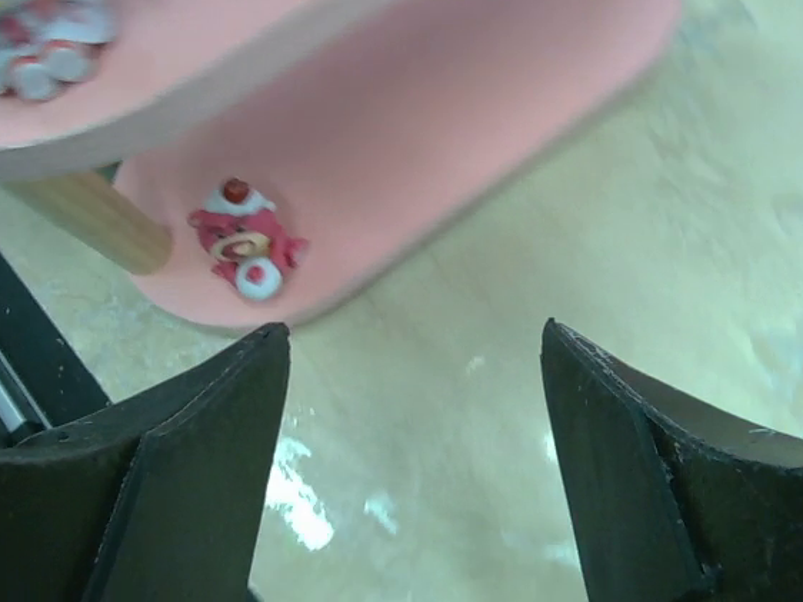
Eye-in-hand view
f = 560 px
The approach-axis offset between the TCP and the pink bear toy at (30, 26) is 46 mm.
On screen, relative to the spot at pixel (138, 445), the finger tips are higher.
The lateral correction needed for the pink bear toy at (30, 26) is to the left.
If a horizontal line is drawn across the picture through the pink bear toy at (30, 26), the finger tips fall below it.
